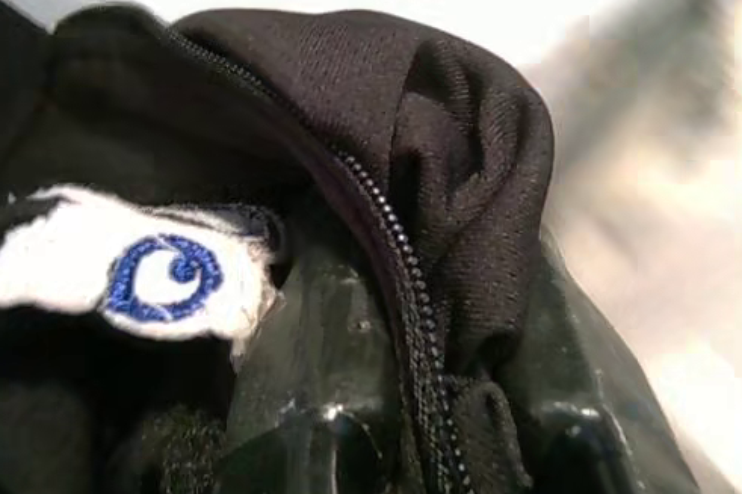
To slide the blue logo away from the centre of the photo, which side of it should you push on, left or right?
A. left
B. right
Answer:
B. right
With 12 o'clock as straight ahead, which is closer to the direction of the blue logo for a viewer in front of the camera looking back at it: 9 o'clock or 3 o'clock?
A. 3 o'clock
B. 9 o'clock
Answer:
A. 3 o'clock
